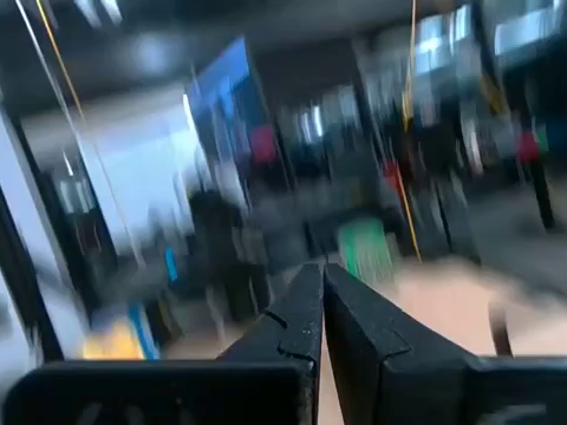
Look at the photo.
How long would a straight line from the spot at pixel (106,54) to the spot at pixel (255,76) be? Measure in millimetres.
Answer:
1381 millimetres.
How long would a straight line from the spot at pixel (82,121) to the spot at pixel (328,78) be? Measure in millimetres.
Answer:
2355 millimetres.
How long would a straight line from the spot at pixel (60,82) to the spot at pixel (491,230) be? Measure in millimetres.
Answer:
4293 millimetres.
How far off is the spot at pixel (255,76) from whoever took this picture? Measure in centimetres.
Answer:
373.6 centimetres.
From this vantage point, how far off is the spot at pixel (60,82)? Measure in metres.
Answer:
3.444 metres.
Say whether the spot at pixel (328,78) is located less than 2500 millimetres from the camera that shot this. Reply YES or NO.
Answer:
NO.
